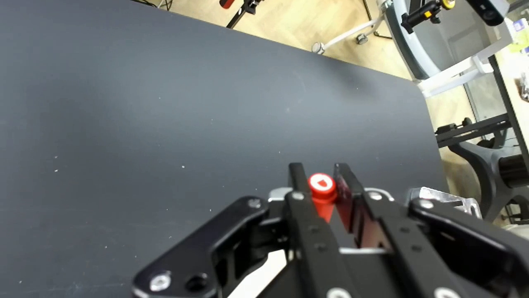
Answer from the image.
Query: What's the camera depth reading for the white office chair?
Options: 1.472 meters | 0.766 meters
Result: 1.472 meters
